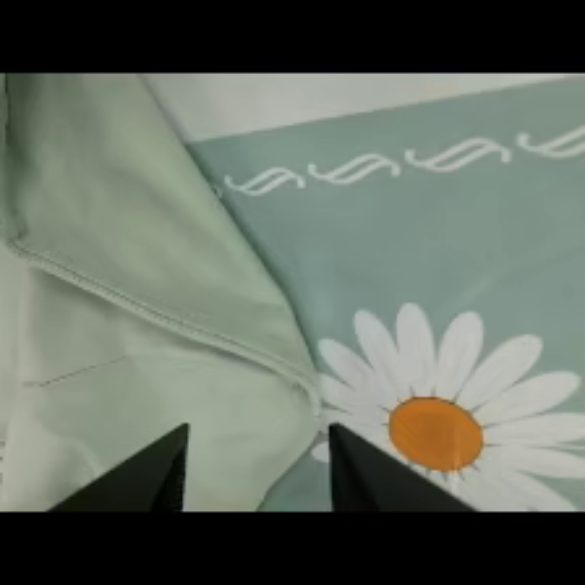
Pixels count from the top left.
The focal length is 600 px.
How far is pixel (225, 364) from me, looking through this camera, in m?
0.292 metres
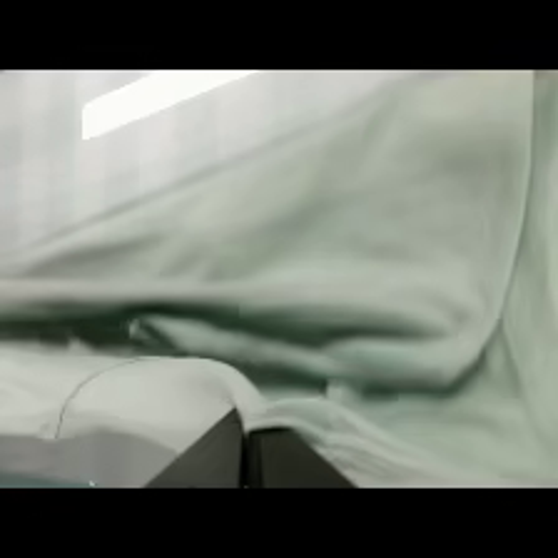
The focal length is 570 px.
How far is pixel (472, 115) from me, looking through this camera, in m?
0.303 metres
